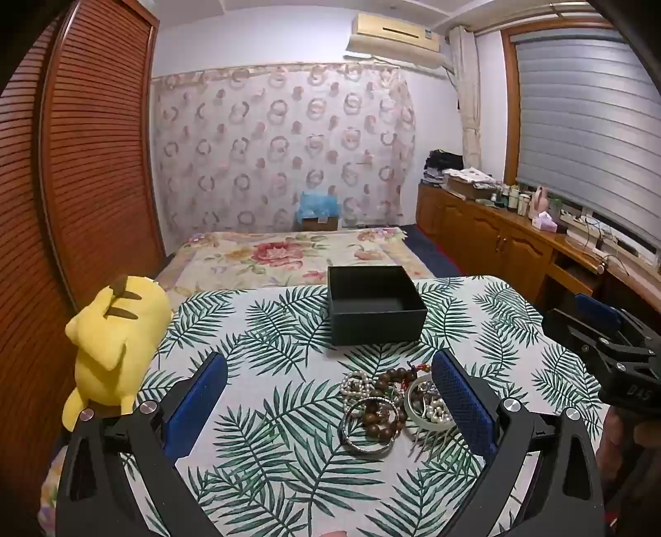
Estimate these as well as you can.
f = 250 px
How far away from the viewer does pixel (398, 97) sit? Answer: Looks like 1.78 meters.
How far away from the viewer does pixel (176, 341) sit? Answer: Looks like 0.33 meters.
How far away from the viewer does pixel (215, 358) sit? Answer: Looks like 0.10 meters.
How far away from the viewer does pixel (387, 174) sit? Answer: Looks like 2.12 meters.
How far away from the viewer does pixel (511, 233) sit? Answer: Looks like 1.25 meters.
